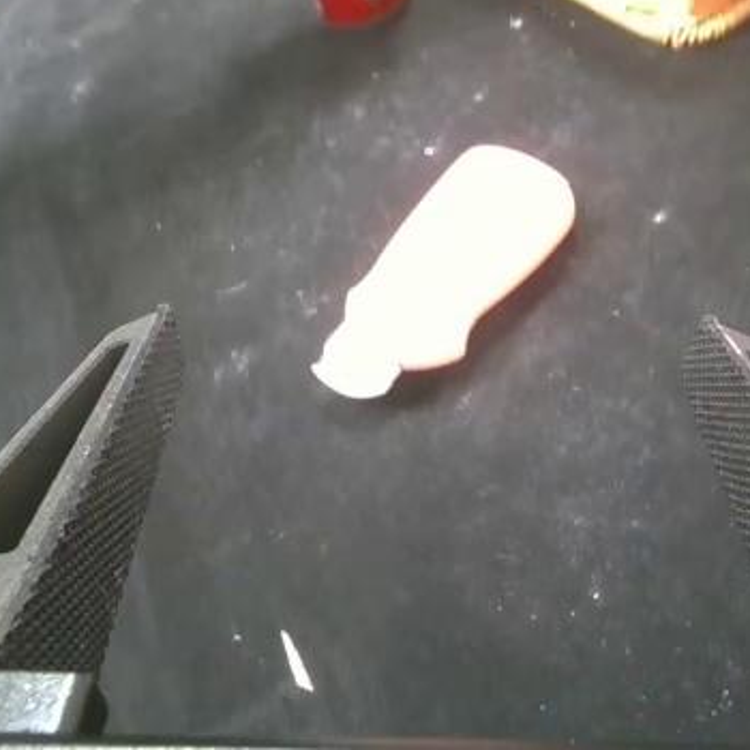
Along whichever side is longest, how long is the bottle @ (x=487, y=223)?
11.9 cm

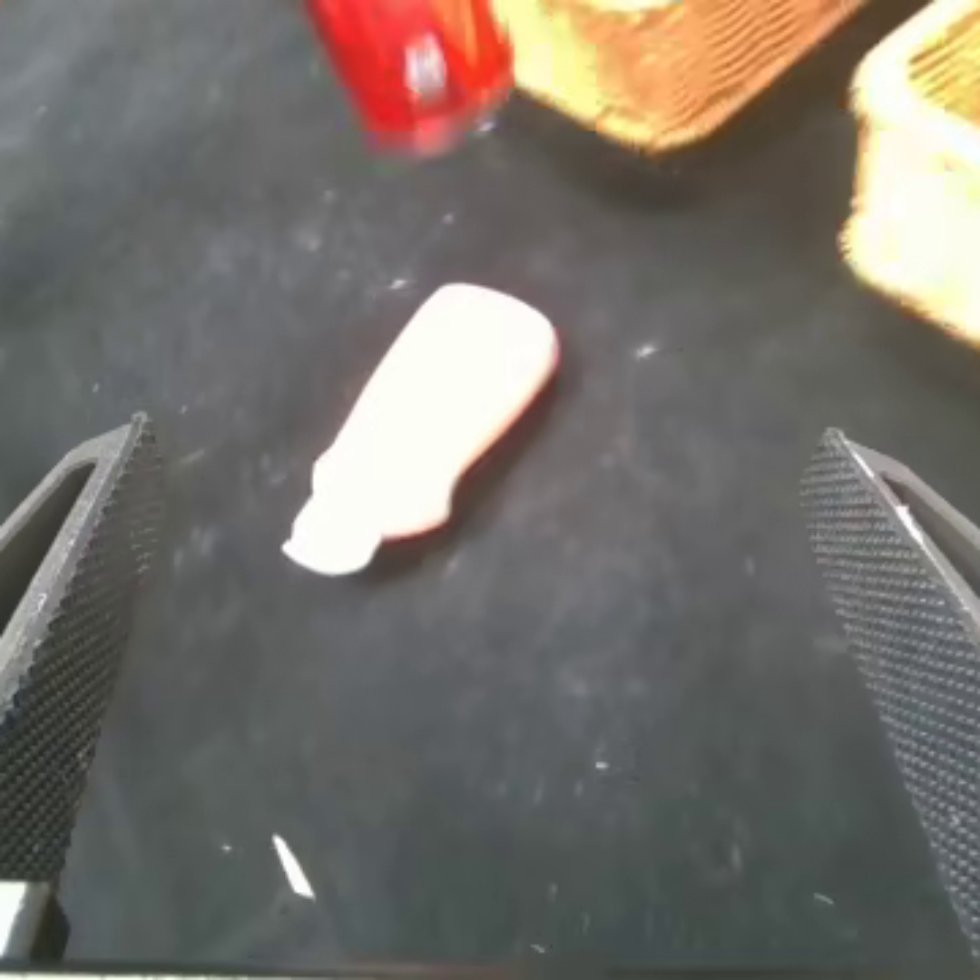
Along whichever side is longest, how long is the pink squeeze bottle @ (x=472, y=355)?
11.9 cm

